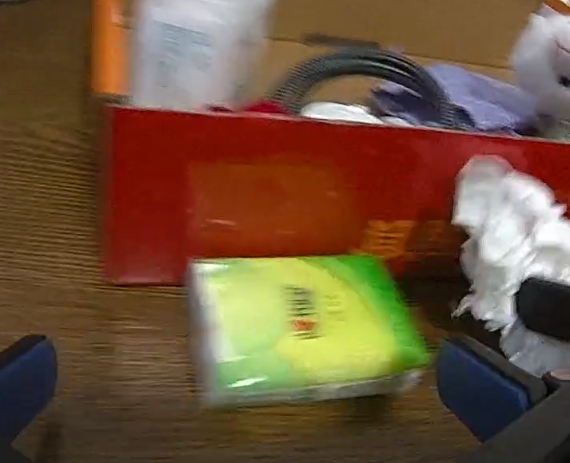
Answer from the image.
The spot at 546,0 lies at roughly 16.1 inches from the camera.
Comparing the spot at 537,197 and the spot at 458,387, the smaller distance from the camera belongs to the spot at 458,387.
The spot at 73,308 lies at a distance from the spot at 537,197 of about 6.1 inches.
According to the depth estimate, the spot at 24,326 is 6.9 inches from the camera.
